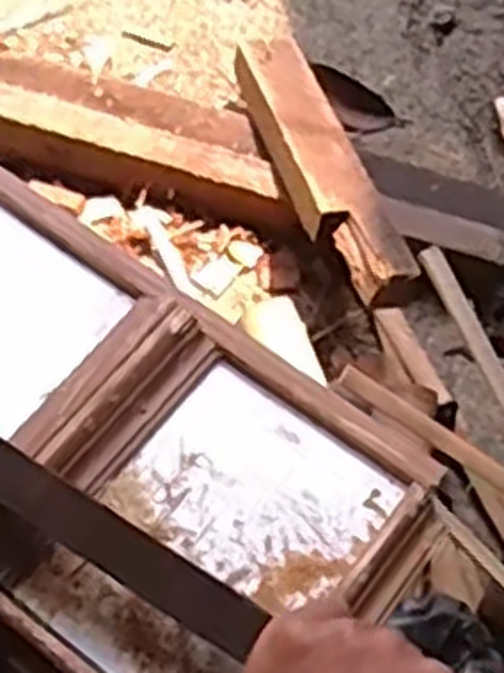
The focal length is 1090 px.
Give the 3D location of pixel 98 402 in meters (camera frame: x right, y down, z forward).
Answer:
(-0.083, 0.036, 0.587)

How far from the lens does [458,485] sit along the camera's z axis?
0.916 meters

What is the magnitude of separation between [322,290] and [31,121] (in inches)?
12.46

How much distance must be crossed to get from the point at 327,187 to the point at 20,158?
0.319m

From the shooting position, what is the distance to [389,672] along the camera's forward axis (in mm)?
481

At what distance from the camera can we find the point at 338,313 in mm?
1003

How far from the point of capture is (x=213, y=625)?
544 millimetres

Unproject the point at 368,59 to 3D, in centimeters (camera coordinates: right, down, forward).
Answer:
(12.3, -29.2, 116.2)

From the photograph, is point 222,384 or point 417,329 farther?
point 417,329

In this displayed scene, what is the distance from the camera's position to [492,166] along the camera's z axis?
1.117m

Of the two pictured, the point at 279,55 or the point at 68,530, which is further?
the point at 279,55

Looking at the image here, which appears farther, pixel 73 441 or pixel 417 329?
pixel 417 329

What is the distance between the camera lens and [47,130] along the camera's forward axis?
1033 millimetres

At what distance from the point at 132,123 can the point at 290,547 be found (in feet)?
1.879

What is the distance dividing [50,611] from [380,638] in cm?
17.6

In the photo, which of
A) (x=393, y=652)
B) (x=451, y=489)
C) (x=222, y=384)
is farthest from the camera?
(x=451, y=489)

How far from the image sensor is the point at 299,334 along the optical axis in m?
0.943

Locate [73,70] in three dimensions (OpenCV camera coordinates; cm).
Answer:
(-18.2, -27.0, 111.2)

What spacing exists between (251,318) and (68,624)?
43.5 cm

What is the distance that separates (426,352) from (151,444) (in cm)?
42.5

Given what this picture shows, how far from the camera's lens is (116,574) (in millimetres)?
546

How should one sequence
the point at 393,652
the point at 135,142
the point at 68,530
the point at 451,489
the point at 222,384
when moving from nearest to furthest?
the point at 393,652
the point at 68,530
the point at 222,384
the point at 451,489
the point at 135,142

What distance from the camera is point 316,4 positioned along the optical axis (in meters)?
1.199
